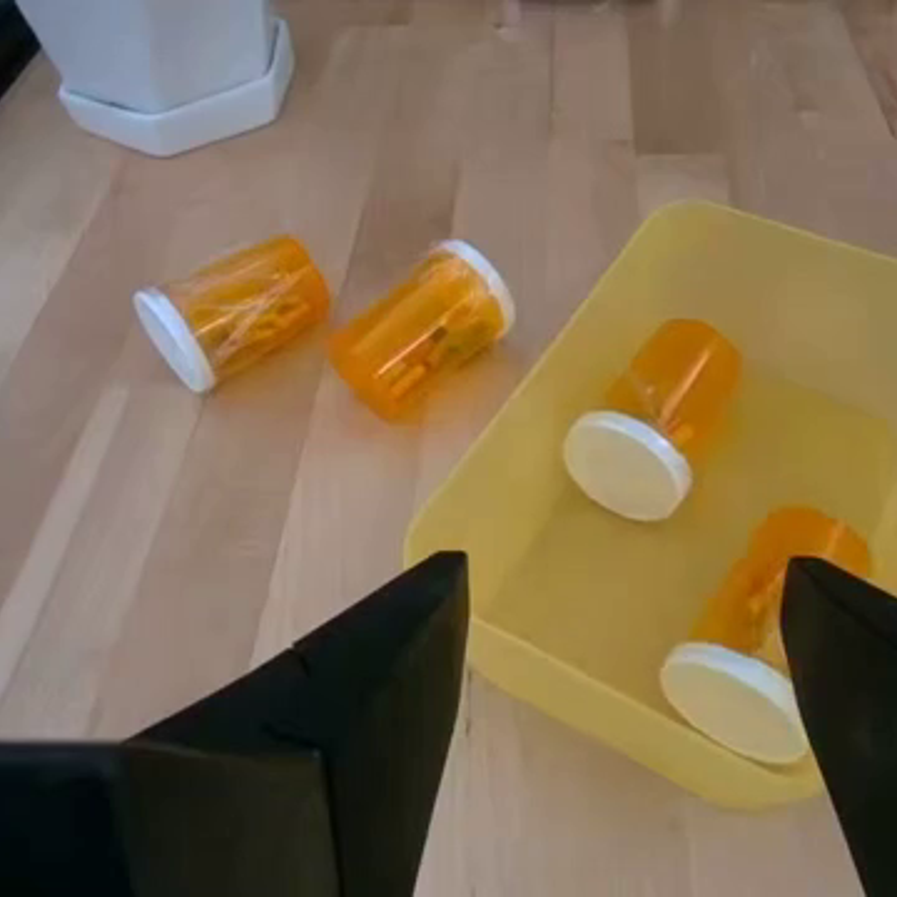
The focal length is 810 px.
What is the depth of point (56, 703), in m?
0.262
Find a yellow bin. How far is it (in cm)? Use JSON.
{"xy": [865, 335], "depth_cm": 30.3}
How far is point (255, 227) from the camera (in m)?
0.408
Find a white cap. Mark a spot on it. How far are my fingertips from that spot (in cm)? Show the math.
Where the fingertips would meet: at (630, 599), depth ≈ 11.0 cm
White cap: at (168, 332), depth ≈ 31.2 cm
Ahead = object depth − fingertip depth = 31.2 − 11.0 = 20.2 cm
Right of the fingertips ≈ -16.1 cm
Down from the fingertips ≈ -6.8 cm
Total distance = √(ahead² + right² + down²) = √(20.2² + (-16.1)² + (-6.8)²) = 26.7 cm
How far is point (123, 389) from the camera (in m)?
0.344
